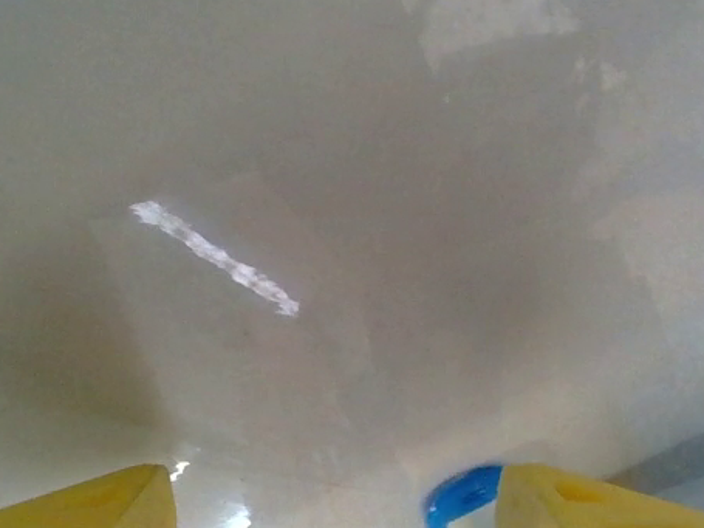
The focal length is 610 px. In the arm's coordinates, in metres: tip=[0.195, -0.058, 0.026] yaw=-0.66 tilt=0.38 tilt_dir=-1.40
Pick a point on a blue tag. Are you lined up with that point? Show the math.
Blue tag: at (461, 524)
Going straight down, the gripper lands at: (313, 427)
Offset right in the picture: about 0.032 m
Offset up in the picture: about -0.047 m
Picture right, in the arm's axes = (cos(yaw), sin(yaw)) = (cos(-0.66), sin(-0.66)) = (0.790, -0.613)
Picture up, in the arm's axes = (-sin(yaw), cos(yaw)) = (0.613, 0.790)
Move = offset right * picture right + offset up * picture up = 0.032 * (0.790, -0.613) + (-0.047) * (0.613, 0.790) = (-0.004, -0.057) m
New position = tip + move = (0.195, -0.058) + (-0.004, -0.057) = (0.191, -0.115) m
Distance to move = sqrt((-0.004)^2 + (-0.057)^2) = 0.057 m
Lined up (within 0.02 m)? 0.057 >= 0.02, so no
